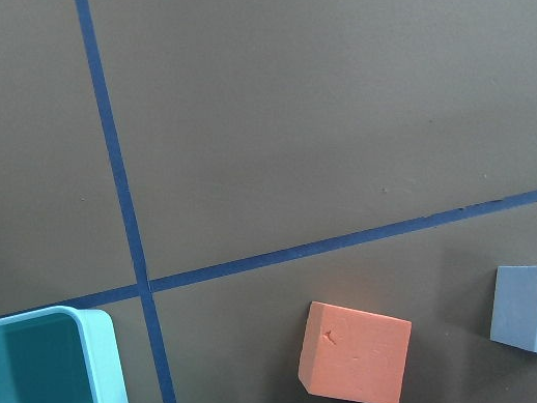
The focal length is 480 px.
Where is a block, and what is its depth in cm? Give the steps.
Position in the image: (356, 348)
Endpoints: (346, 399), (361, 311)
Size in pixels = √((361 − 346)² + (399 − 311)²) = 89 px
Physical size ≈ 5.9 cm
Distance from the camera = focal length × physical size ÷ size in pixels = 480 × 5.9 ÷ 89 = 31.8 cm
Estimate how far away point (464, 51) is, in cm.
41.0
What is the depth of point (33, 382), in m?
0.36
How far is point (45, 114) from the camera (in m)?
0.38
